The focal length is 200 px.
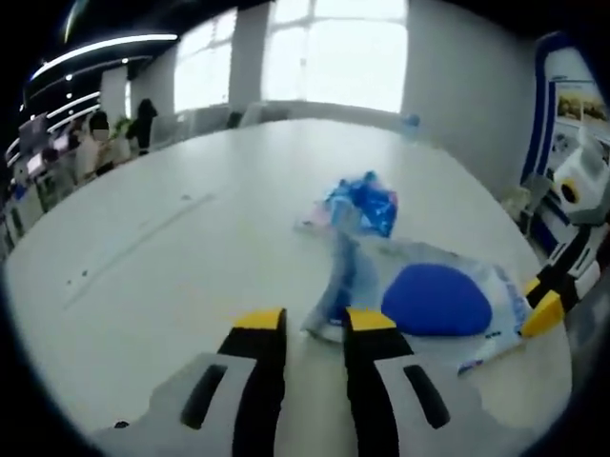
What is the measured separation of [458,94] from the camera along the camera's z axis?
1280 millimetres

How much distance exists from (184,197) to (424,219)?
0.364 metres

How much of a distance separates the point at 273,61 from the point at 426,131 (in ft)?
6.678

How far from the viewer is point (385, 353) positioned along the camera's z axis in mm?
64

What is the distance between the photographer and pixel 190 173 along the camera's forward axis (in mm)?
359

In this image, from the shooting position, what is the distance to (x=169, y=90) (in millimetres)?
2720

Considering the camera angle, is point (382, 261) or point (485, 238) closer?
point (382, 261)

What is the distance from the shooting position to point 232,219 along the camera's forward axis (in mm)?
229

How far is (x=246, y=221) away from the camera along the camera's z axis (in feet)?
0.749

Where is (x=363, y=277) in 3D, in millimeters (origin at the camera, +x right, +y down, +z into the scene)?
(39, 42, 148)

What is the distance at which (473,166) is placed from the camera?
1.532m

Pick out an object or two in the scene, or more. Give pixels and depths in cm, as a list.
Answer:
- white table (191, 228): 20.7 cm
- blue packet (362, 202): 24.5 cm

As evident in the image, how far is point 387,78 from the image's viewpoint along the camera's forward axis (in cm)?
157.9

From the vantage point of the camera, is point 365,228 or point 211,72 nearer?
point 365,228

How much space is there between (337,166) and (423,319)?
373 mm

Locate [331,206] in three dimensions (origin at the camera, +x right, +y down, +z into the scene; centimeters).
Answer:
(1.8, -1.7, 20.4)

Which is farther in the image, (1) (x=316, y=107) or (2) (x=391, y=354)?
(1) (x=316, y=107)

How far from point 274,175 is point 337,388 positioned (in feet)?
1.098
